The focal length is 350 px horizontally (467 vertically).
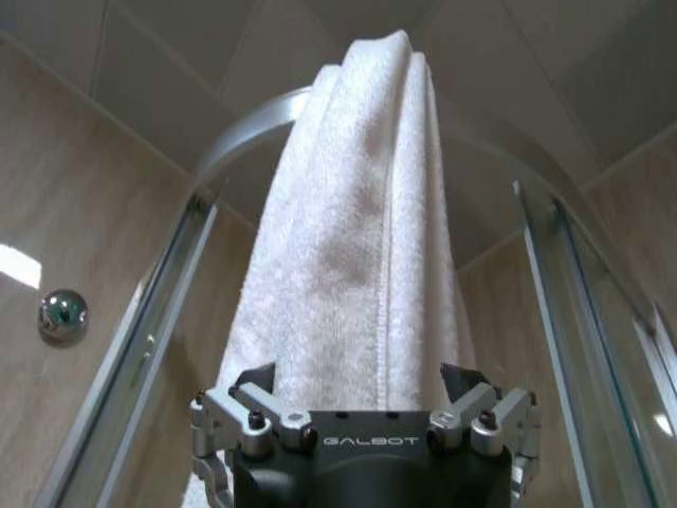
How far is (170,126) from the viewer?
3.295ft

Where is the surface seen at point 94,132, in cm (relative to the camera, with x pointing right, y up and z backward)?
(-70.4, 26.6, -96.6)

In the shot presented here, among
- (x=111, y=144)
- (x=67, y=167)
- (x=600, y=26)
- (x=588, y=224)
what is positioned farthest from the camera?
(x=111, y=144)

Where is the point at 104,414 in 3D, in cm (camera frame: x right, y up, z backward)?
(-31.4, -15.4, -44.8)

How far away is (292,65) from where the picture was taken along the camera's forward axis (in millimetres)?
862

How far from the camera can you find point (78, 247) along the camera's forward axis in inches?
33.19

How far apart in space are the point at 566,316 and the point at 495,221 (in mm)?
680

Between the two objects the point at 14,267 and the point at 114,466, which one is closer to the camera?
the point at 114,466

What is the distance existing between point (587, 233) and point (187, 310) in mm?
942

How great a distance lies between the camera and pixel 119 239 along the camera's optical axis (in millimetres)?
906

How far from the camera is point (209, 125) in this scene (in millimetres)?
990

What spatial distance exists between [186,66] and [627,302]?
1097mm

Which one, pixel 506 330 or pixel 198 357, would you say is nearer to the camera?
pixel 198 357

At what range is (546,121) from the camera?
2.819 feet

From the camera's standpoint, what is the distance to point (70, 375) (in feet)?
2.468

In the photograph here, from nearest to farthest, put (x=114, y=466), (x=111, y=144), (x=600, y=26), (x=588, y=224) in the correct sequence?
(x=114, y=466) < (x=588, y=224) < (x=600, y=26) < (x=111, y=144)

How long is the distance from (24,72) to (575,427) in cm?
132.4

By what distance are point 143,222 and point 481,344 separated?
41.31 inches

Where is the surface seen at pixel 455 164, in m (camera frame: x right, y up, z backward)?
(0.329, 0.206, -1.006)

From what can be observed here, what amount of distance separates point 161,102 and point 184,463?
727 mm

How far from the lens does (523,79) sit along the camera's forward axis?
0.811 metres

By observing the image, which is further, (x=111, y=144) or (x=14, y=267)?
(x=111, y=144)

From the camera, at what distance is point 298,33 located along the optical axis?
2.675 ft
